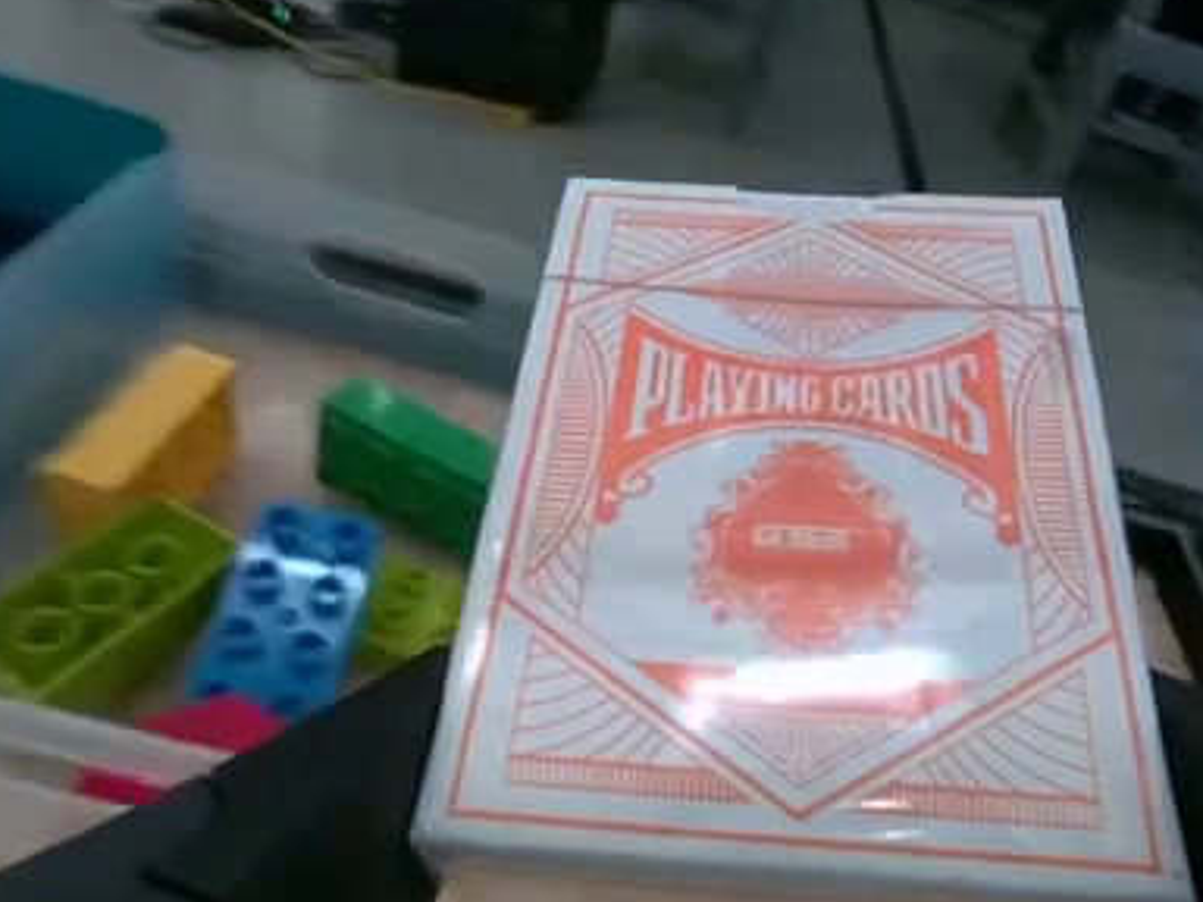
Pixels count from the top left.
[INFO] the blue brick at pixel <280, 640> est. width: 3.4 centimeters.
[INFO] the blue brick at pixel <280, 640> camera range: 24.9 centimeters.
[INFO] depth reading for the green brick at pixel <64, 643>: 23.6 centimeters.
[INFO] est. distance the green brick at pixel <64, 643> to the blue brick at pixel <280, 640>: 4.7 centimeters.
